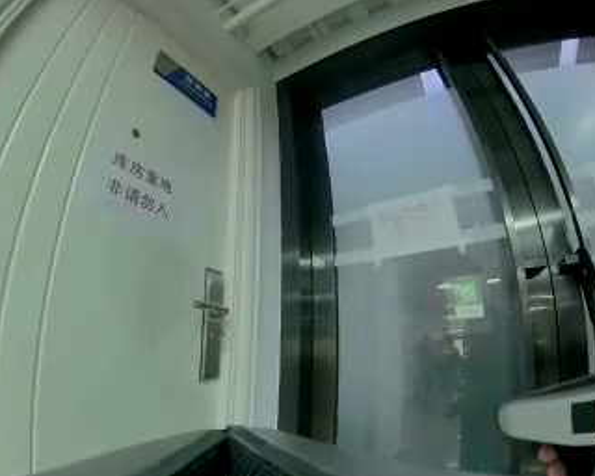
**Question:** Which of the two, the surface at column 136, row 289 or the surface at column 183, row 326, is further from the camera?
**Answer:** surface at column 183, row 326

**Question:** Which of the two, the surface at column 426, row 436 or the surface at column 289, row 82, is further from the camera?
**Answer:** surface at column 289, row 82

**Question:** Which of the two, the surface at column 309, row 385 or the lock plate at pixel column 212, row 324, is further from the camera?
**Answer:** surface at column 309, row 385

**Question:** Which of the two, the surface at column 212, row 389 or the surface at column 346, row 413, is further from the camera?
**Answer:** surface at column 346, row 413

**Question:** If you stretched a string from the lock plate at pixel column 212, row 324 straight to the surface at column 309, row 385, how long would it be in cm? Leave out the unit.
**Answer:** 52.5

